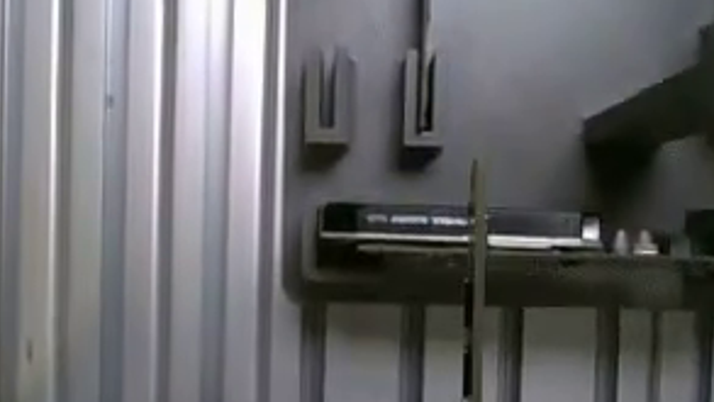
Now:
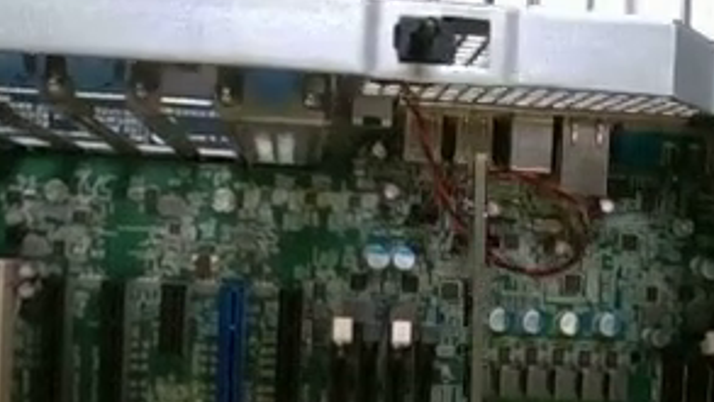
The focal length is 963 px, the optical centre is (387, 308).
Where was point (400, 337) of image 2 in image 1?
out of view
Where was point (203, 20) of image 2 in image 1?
out of view
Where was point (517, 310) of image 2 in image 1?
out of view
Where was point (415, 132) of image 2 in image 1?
out of view
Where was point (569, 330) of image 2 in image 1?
out of view
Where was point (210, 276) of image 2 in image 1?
out of view
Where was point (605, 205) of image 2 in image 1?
out of view
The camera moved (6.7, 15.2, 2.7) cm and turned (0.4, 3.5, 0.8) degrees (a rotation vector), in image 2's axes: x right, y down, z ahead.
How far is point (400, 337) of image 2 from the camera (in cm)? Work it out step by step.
Match in image 1: out of view, so can't triangulate
Depth by eye ≈ 33.6 cm
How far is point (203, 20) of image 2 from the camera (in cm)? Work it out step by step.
Match in image 1: out of view, so can't triangulate
Depth by eye ≈ 19.2 cm
